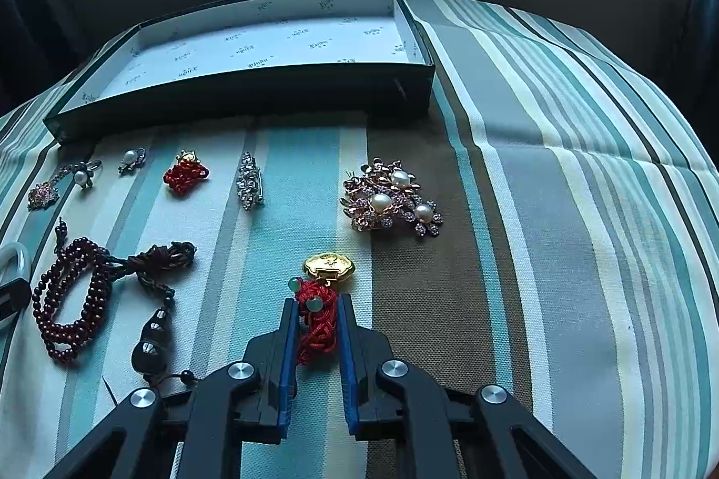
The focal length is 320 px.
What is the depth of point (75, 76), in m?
0.42
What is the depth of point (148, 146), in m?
0.21
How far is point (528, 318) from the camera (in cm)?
11.4
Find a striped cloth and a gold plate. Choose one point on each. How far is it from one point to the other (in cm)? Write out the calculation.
Striped cloth: at (575, 280), depth ≈ 11.9 cm
Gold plate: at (327, 268), depth ≈ 13.2 cm
Difference in the image plane ≈ 12.3 cm
Depth difference = 13.2 - 11.9 = 1.3 cm
Total distance = sqrt(difference in the image plane^2 + depth difference^2) = sqrt(12.3^2 + 1.3^2) = 12.4 cm
